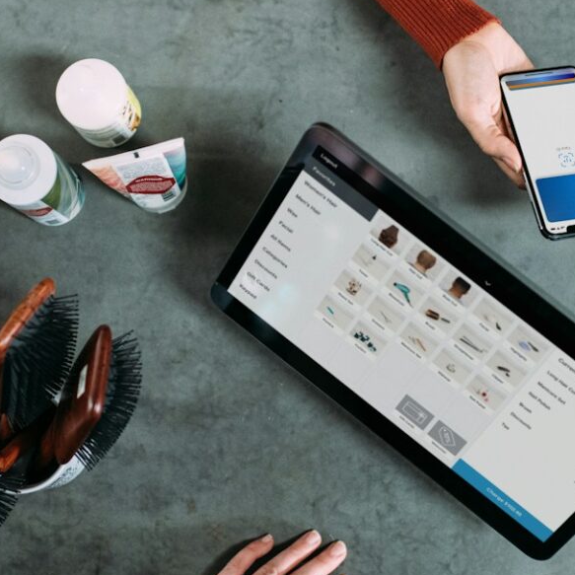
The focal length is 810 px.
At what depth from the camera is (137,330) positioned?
81 cm

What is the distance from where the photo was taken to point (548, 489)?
732mm

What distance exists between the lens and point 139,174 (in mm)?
735

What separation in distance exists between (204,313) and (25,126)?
27cm

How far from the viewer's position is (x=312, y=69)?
32.5 inches

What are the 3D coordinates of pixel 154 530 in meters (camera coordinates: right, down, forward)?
(-0.13, 0.23, 0.82)

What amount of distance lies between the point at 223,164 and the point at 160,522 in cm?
36

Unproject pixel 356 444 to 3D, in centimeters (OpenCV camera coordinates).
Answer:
(7, 15, 82)

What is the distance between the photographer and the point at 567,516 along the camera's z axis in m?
0.74

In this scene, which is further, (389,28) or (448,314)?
(389,28)

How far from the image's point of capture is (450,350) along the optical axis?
0.71 meters

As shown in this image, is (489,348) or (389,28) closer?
(489,348)

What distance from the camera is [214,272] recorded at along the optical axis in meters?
0.82

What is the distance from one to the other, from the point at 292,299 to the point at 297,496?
0.67ft

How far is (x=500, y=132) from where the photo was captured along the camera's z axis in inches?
30.8

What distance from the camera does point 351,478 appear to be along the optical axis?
0.82 metres

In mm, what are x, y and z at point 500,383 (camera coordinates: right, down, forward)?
(181, 80, 706)

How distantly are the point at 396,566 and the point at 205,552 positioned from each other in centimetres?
19

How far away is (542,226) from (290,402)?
0.30 metres

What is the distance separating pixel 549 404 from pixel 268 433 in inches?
10.7
